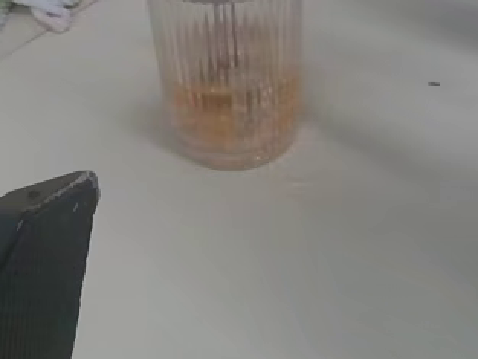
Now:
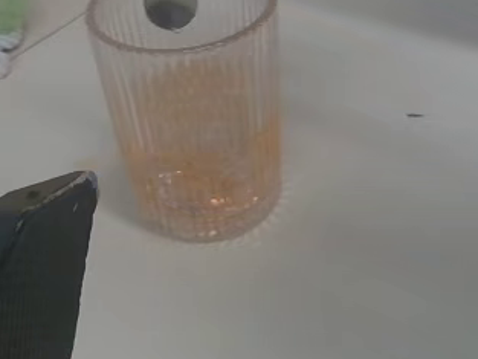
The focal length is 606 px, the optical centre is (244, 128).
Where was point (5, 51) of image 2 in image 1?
[67, 7]
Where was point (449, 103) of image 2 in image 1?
[467, 74]
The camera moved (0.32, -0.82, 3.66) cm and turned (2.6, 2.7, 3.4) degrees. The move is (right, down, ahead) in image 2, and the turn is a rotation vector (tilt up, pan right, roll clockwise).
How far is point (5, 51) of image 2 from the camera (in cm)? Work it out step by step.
Same point in image 1: (67, 7)
Lens distortion: small
Without the rotation = (67, 7) rotated by (-2.6, -2.7, -3.4) degrees = (31, 45)
Parallax in x = 31 - 5 = 26 px
Pixels from centre = 31 - 244 = -213 px
Depth = (focal length · move right - pixels from centre · move ahead) / parallax = (606 · 0.32 - (-213) · 3.66) / 26 = (193.92 - (-779.58)) / 26 = 973.5 / 26 = 37.4 cm
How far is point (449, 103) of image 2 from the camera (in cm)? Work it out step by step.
Same point in image 1: (467, 74)
Lens distortion: small
Without the rotation = (467, 74) rotated by (-2.6, -2.7, -3.4) degrees = (432, 90)
Parallax in x = 432 - 449 = -17 px
Pixels from centre = 432 - 244 = 188 px
Depth = (focal length · move right - pixels from centre · move ahead) / parallax = (606 · 0.32 - 188 · 3.66) / (-17) = (193.92 - 688.08) / (-17) = -494.16 / (-17) = 29.1 cm
